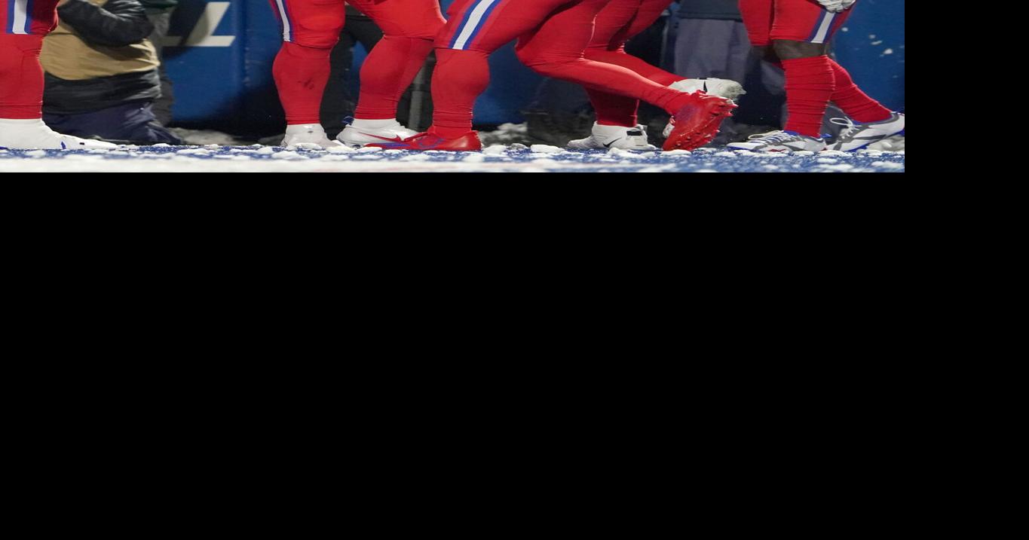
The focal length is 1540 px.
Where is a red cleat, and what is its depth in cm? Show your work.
Location: (436, 143)
Endpoints: (365, 145), (481, 142)
Span in pixels = sqrt((481 - 365)**2 + (145 - 142)**2) = 116 px
Real span ~ 31.2 cm
Distance from the camera = focal length * real span / span in pixels = 1540 * 31.2 / 116 = 414.2 cm
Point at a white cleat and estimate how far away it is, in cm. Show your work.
Location: (780, 143)
Endpoints: (727, 145), (825, 142)
Span in pixels = sqrt((825 - 727)**2 + (145 - 142)**2) = 98 px
Real span ~ 26.8 cm
Distance from the camera = focal length * real span / span in pixels = 1540 * 26.8 / 98 = 421.1 cm
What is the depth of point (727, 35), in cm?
422.0
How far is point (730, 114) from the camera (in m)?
4.20
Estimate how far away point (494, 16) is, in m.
4.08
